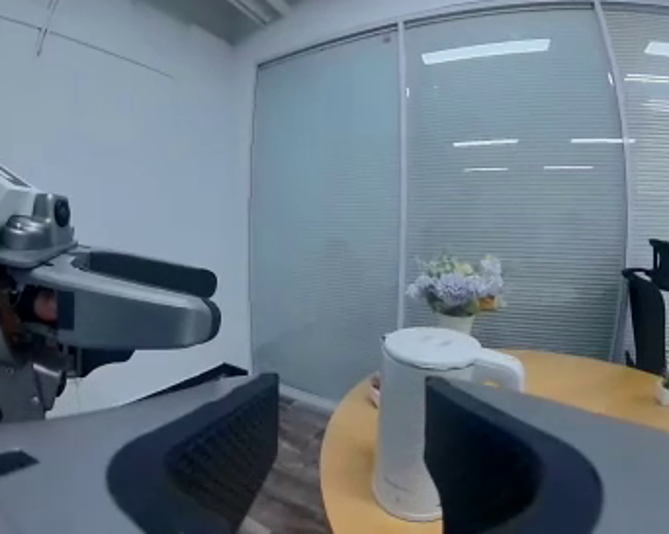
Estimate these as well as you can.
Query: The spot at pixel x=98, y=212 or the spot at pixel x=415, y=403, farther from camera?
Options: the spot at pixel x=415, y=403 | the spot at pixel x=98, y=212
Result: the spot at pixel x=98, y=212
Query: The spot at pixel x=347, y=427 or the spot at pixel x=507, y=223, farther from camera?
Options: the spot at pixel x=347, y=427 | the spot at pixel x=507, y=223
Result: the spot at pixel x=507, y=223
Query: The spot at pixel x=480, y=51: less than 3 ft from camera?
Options: No | Yes
Result: No
Query: From this vantage point, how far off is the spot at pixel x=486, y=216?
Options: 1.6 ft | 2.6 ft | 4.2 ft
Result: 4.2 ft
Query: Could you estimate how far the spot at pixel x=437, y=141 is from the camera?
Options: 4.4 ft | 13.0 ft | 2.6 ft | 7.6 ft
Result: 4.4 ft
Query: How far would I have to move to get from the spot at pixel x=415, y=403 to the spot at pixel x=437, y=141 in a straight line?
Options: 9.3 ft | 4.4 ft
Result: 4.4 ft
Query: Now find how far the spot at pixel x=486, y=216 is from the spot at pixel x=98, y=212.
Options: 10.0 ft | 6.4 ft
Result: 6.4 ft
Query: how far the spot at pixel x=507, y=223 from the spot at pixel x=480, y=51
Options: 3.0 ft | 1.4 ft
Result: 3.0 ft
